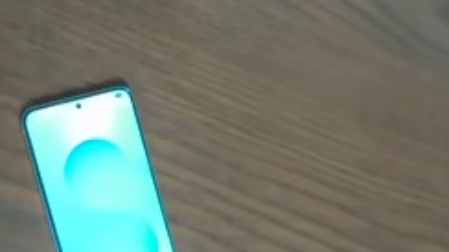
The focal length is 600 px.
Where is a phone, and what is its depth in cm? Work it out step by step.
Location: (89, 148)
Edge pixels: (51, 230), (161, 200)
Size in pixels = √((161 - 51)² + (230 - 200)²) = 114 px
True size ≈ 6.9 cm
Distance from the camera = focal length × true size / size in pixels = 600 × 6.9 / 114 = 36.3 cm
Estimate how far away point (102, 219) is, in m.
0.35
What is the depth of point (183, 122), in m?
0.39
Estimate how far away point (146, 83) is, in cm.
38.1
